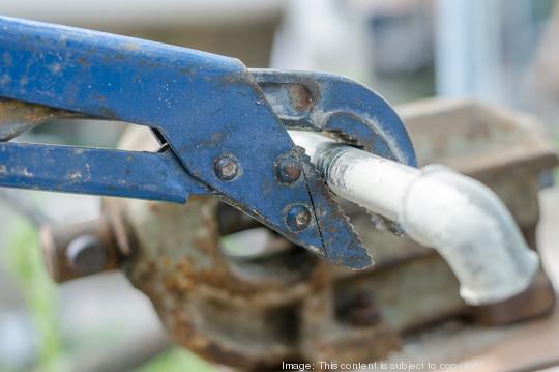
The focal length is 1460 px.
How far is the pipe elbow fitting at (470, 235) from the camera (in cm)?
60.7
